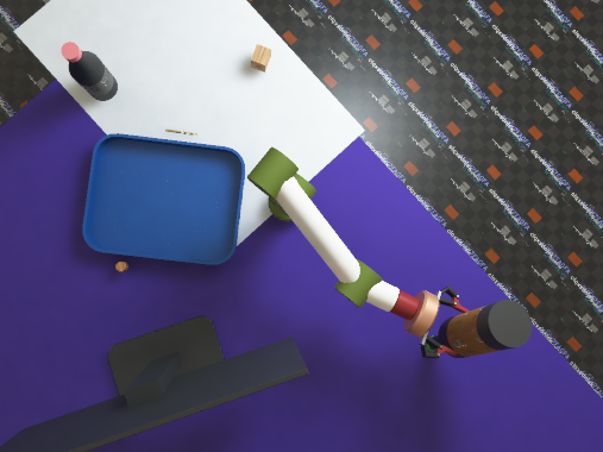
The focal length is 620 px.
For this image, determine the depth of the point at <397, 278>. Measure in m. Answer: 1.29
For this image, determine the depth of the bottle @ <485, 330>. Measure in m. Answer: 1.00
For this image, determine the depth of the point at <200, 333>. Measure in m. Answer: 1.25
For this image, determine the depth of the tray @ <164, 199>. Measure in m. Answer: 1.26
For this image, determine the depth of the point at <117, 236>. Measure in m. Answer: 1.25
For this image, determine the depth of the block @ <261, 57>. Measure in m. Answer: 1.24
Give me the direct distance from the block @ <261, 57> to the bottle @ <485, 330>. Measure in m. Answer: 0.67
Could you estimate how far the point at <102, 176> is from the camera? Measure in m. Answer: 1.25
